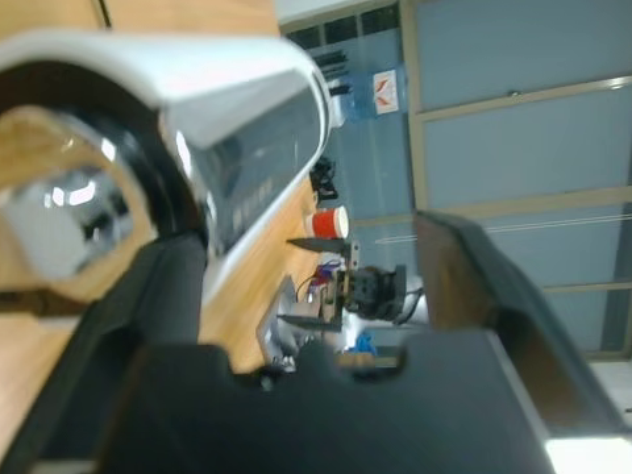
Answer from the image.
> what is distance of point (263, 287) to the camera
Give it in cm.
68.1
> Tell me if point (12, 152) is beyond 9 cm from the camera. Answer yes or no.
Yes
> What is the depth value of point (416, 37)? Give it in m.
2.289
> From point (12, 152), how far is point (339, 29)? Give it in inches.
100.4
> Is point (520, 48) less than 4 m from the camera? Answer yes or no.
Yes
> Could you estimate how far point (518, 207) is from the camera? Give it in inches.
100.6
